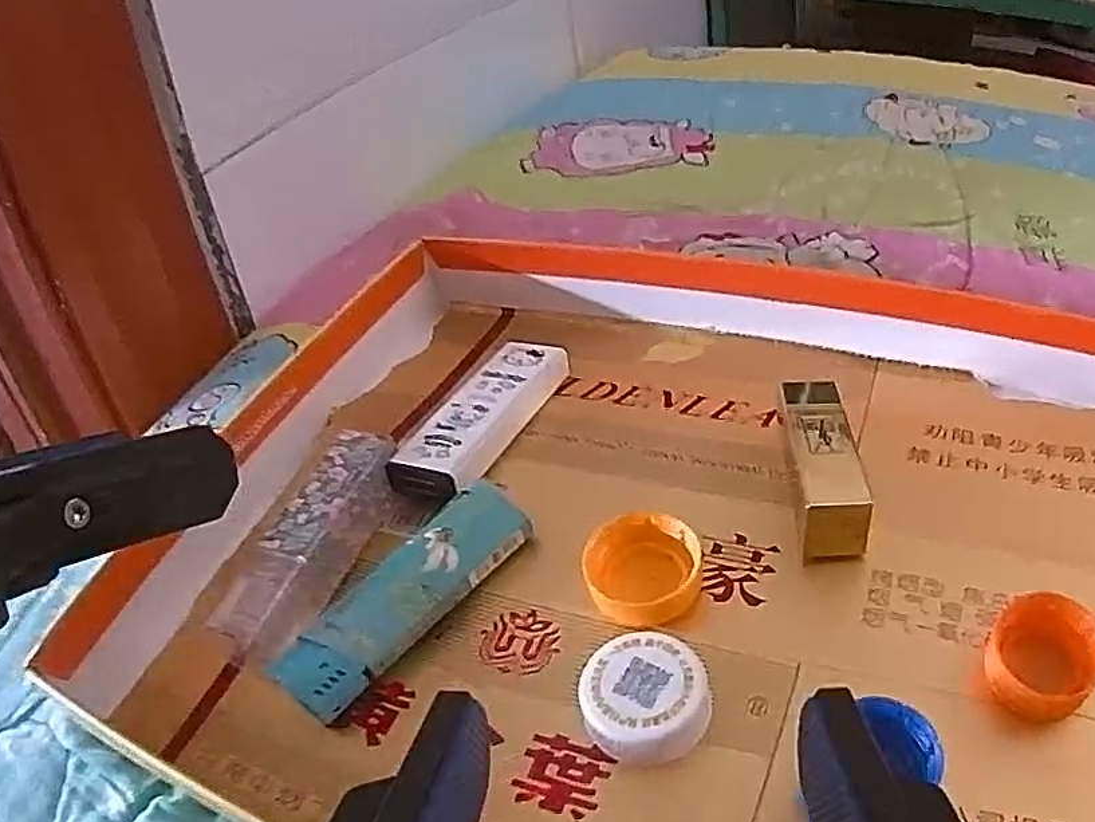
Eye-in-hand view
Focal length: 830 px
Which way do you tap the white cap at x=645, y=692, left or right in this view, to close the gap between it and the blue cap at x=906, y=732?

right

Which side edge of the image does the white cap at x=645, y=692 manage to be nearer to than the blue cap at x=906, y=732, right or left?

left

